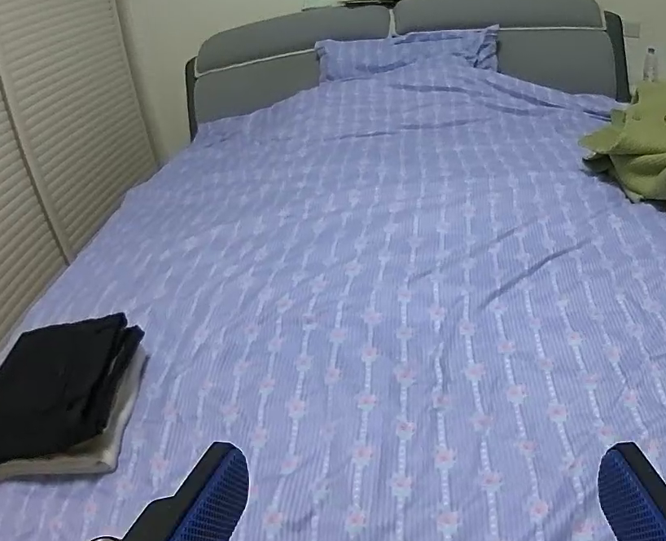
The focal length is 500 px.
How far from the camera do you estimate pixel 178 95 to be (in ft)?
8.004

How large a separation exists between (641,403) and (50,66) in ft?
7.549

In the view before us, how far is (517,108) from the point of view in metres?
1.498

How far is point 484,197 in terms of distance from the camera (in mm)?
1027

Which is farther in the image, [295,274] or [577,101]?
[577,101]

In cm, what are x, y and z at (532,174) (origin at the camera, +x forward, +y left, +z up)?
(109.7, -46.4, 23.2)

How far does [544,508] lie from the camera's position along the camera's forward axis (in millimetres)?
455

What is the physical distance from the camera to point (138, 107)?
96.55 inches

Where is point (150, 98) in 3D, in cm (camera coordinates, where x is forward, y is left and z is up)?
(248.3, 101.7, 92.3)

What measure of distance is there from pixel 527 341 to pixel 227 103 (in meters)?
1.768

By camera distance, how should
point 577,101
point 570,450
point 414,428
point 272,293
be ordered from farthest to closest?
point 577,101 → point 272,293 → point 414,428 → point 570,450

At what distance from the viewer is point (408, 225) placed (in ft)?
3.232

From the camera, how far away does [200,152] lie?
5.789 feet

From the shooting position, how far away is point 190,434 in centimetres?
65.9

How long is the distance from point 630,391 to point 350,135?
118.6 cm

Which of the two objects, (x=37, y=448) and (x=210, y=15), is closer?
(x=37, y=448)

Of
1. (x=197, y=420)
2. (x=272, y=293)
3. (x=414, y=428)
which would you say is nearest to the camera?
(x=414, y=428)

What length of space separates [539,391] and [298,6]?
6.933 feet

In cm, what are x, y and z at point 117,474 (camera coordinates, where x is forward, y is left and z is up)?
(62.5, 31.9, -27.9)

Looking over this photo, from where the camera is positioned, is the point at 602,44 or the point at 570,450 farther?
the point at 602,44

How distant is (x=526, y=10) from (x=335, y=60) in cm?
80.7

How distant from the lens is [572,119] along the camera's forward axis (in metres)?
1.422

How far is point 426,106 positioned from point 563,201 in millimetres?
718
